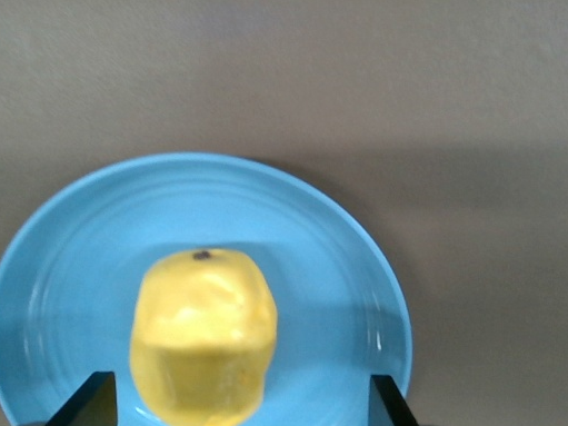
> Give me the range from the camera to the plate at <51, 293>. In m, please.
0.204
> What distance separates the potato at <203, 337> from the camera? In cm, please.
16.5
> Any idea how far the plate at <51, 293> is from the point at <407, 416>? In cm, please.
17.2
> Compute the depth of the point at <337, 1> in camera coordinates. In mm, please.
188
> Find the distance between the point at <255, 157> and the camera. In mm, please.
203
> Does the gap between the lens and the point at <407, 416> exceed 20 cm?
No
